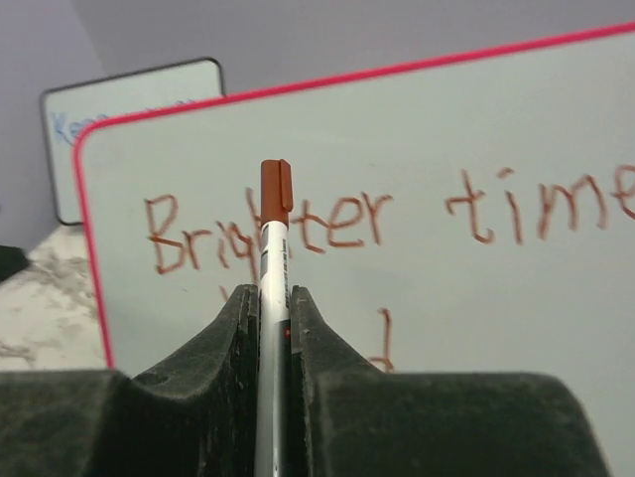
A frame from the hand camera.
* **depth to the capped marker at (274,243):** 153mm.
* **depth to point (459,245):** 271mm.
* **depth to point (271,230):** 158mm.
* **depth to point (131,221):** 290mm.
